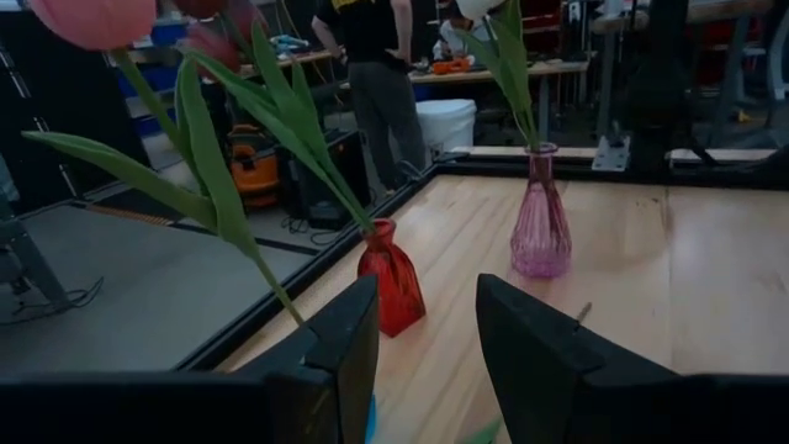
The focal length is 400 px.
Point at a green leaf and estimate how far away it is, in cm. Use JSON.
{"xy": [210, 160], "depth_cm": 16.4}
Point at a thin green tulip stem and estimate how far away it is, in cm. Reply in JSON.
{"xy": [280, 294], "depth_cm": 22.9}
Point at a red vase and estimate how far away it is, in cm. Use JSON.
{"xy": [385, 260], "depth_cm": 39.0}
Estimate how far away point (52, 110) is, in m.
3.396
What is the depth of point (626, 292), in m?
0.413
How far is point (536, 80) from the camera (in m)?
2.851
